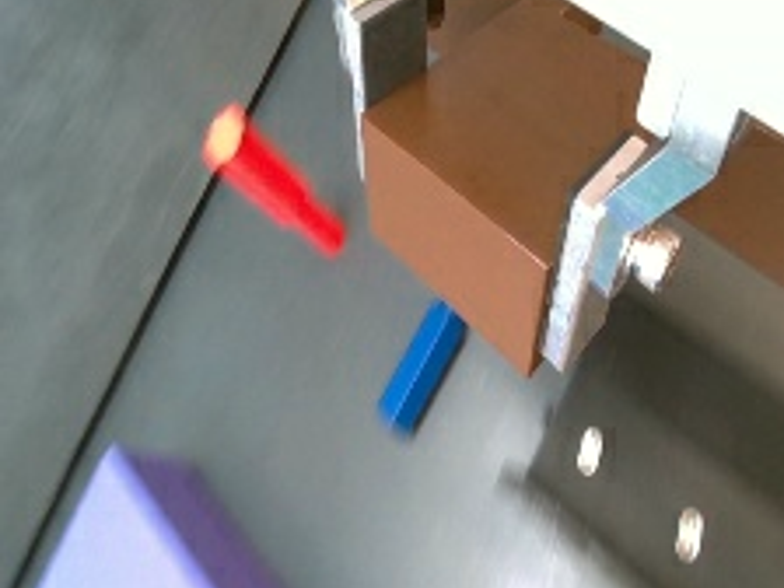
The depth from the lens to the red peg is 256 millimetres.
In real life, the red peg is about 96 millimetres long.
